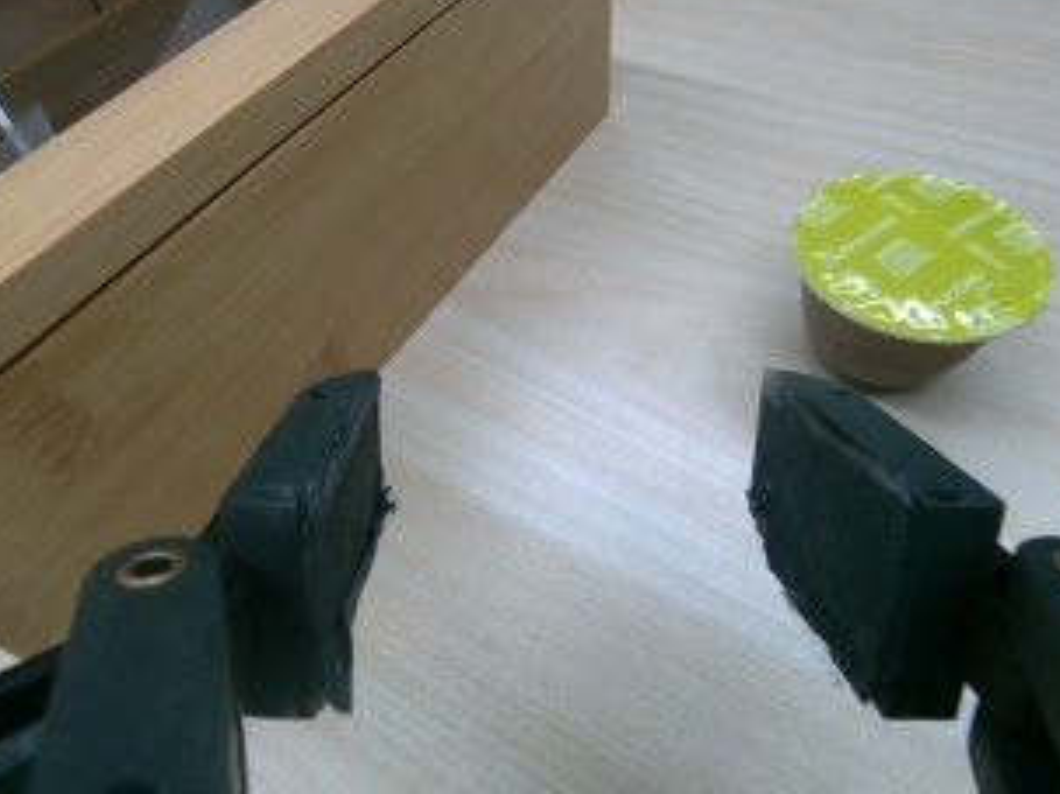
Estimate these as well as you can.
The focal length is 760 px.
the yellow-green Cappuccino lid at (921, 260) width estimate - 5.1 cm.
